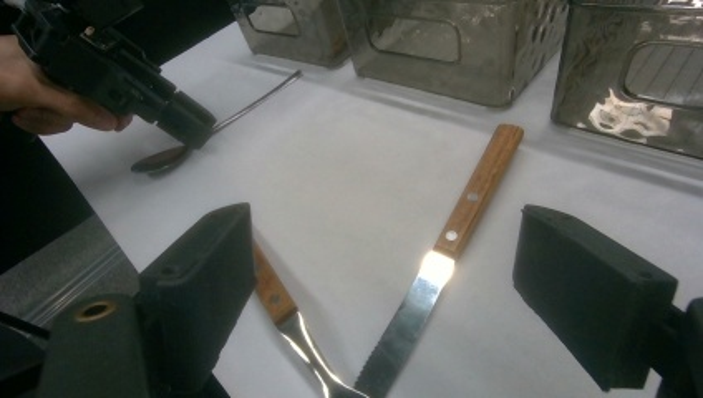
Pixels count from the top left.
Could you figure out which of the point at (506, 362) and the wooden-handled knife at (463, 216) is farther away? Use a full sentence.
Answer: Comparing how far the point at (506, 362) and the wooden-handled knife at (463, 216) are from the camera, the farther is the wooden-handled knife at (463, 216).
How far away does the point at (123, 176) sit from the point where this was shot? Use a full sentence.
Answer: The camera's distance to the point at (123, 176) comes out to 321 mm.
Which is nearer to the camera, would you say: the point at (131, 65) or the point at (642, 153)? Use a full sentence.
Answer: From the camera's viewpoint, the closer of the point at (131, 65) and the point at (642, 153) is the point at (642, 153).
